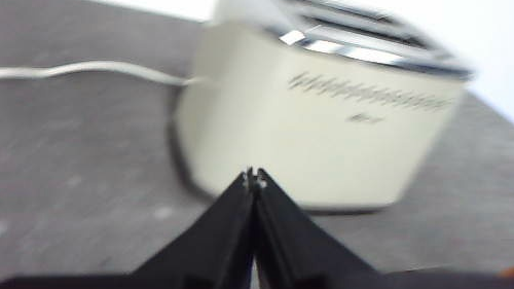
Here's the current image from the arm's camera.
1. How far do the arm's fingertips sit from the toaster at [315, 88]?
About 24.4 cm.
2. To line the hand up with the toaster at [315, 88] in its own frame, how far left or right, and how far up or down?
4.9 cm to the right / 5.7 cm down.
